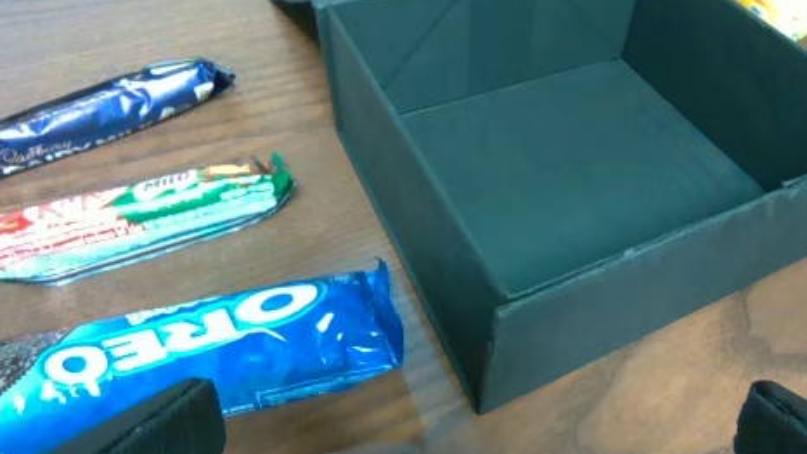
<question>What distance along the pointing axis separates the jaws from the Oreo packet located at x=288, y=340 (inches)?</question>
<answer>Still 3.4 inches.</answer>
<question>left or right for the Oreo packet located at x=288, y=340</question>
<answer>Left for the Oreo packet located at x=288, y=340.</answer>
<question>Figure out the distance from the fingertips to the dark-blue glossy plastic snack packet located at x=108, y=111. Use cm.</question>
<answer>28.8 centimeters from the fingertips.</answer>
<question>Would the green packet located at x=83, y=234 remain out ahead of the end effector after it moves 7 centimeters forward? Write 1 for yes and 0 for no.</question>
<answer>1</answer>
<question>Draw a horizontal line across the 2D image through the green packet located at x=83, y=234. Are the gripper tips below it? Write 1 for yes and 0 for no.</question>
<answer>1.</answer>
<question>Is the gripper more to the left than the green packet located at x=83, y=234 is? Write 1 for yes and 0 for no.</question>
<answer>0</answer>
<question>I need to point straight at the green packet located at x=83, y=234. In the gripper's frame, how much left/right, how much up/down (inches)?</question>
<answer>It's 6.5 inches to the left and 1.6 inches down in the gripper's frame.</answer>
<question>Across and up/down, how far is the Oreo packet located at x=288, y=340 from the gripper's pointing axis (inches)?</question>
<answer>The alignment correction needed for the Oreo packet located at x=288, y=340 in gripper coordinates is 2.6 inches to the left and 2.2 inches down.</answer>
